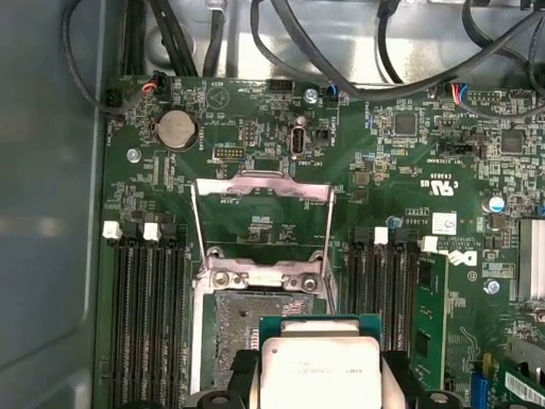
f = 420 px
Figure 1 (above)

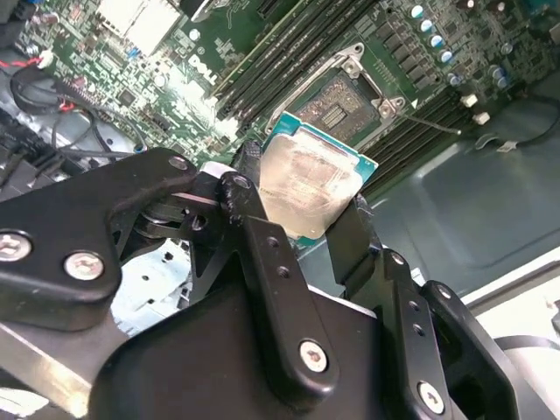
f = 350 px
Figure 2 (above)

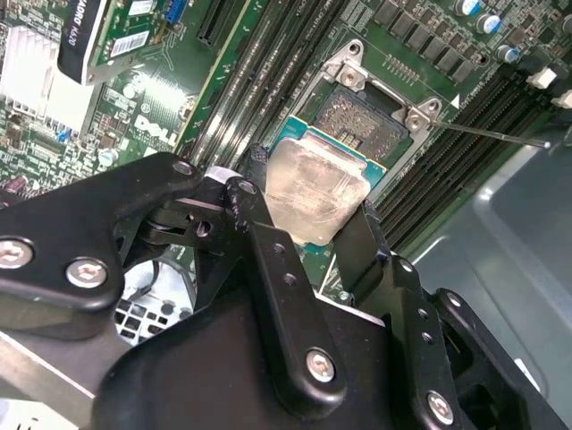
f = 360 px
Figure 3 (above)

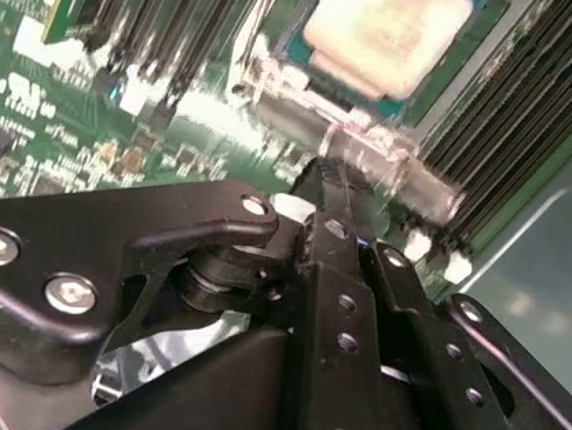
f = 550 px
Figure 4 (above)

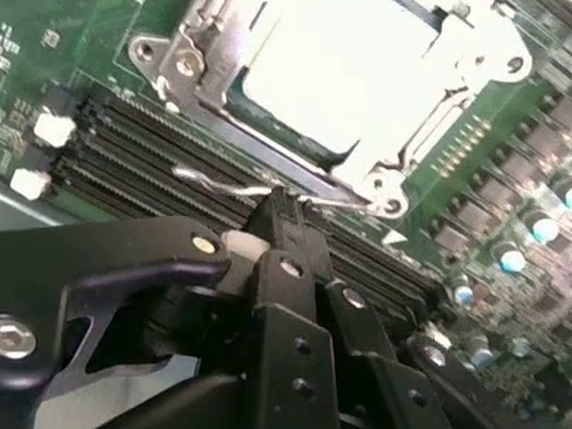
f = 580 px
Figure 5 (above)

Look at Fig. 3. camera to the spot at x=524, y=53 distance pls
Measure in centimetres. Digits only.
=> 18.3
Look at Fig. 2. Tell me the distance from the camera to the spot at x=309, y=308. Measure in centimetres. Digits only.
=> 7.2
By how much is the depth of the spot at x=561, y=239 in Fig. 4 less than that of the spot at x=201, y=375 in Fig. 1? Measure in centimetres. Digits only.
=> 3.1
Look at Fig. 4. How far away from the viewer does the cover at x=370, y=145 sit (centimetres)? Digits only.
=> 19.6
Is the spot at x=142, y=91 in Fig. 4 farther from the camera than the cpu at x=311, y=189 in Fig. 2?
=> Yes.
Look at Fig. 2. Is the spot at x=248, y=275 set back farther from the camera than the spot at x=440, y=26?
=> No.
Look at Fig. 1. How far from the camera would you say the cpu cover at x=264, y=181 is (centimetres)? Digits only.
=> 22.4
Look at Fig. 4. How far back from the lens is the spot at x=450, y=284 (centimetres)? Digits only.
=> 23.4
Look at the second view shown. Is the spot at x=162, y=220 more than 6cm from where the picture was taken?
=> Yes.
